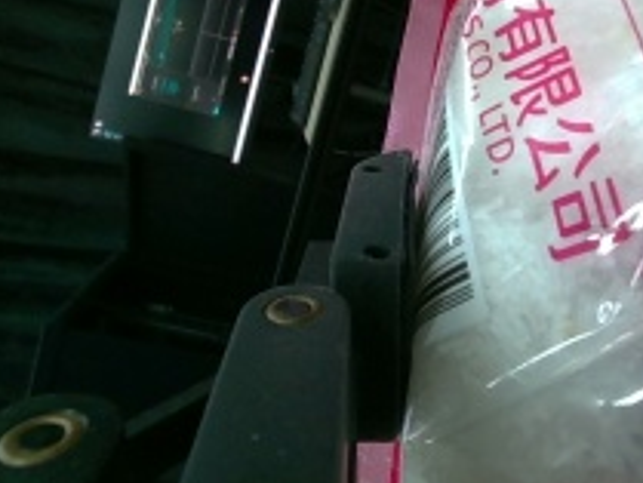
### Find the depth of the spot at <343, 47>. Give it in m. Number only.
1.11

### I'd like to know which is nearer the camera: the spot at <179, 238> or the spot at <99, 216>.
spot at <179, 238>

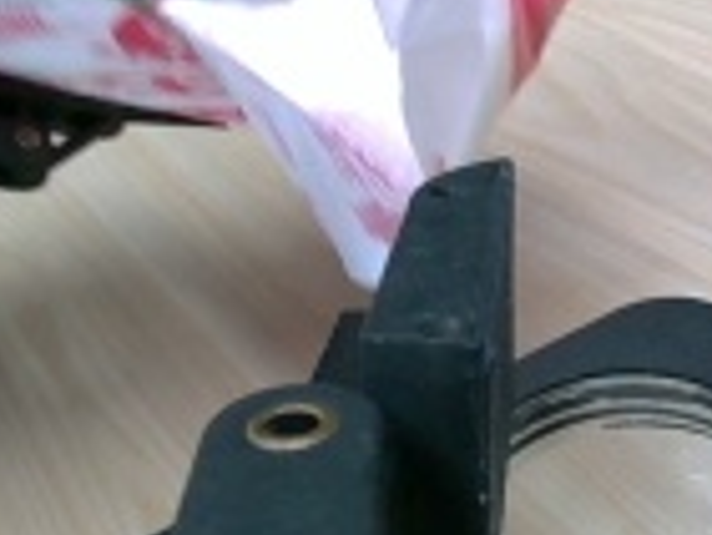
### Find the depth of the spot at <689, 411>. Give it in m. Number only.
0.17

### I'd like to know which is nearer the camera: the spot at <229, 37> or the spot at <32, 386>.
spot at <229, 37>

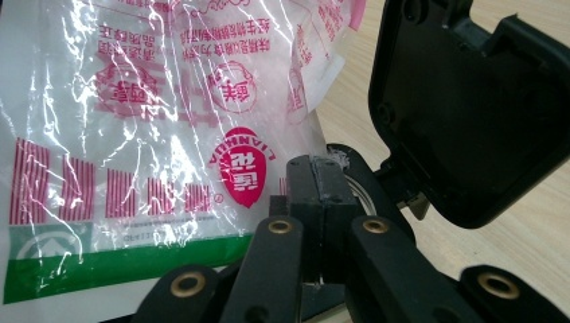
### Find the depth of the spot at <569, 139>. Give it in m. Number only.
0.06

### I'd like to know which is nearer the camera: the spot at <417, 178> or the spot at <438, 233>.
spot at <417, 178>

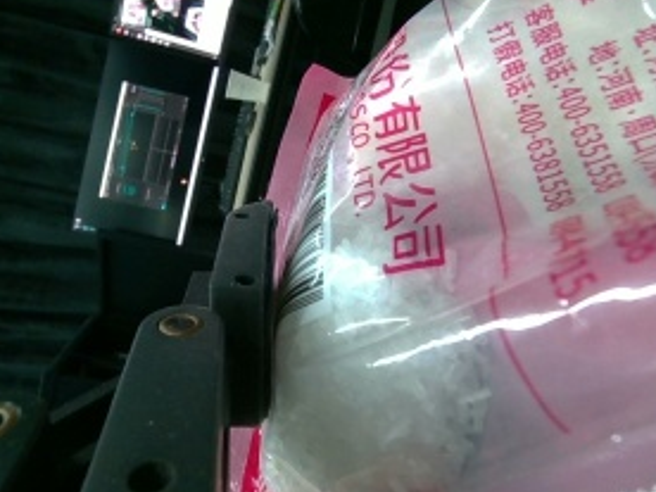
### Find the depth of the spot at <210, 51>. Give it in m. Number only.
1.55

### I'd like to know which is nearer the camera: the spot at <281, 91> or the spot at <191, 60>.
spot at <281, 91>

